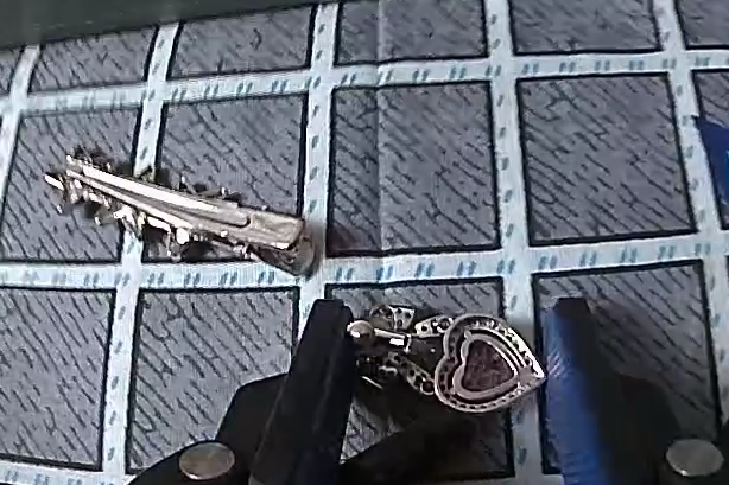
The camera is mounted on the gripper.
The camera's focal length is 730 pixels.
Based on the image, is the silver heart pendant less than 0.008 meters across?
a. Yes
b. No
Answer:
b. No
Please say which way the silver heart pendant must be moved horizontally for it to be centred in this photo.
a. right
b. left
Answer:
b. left
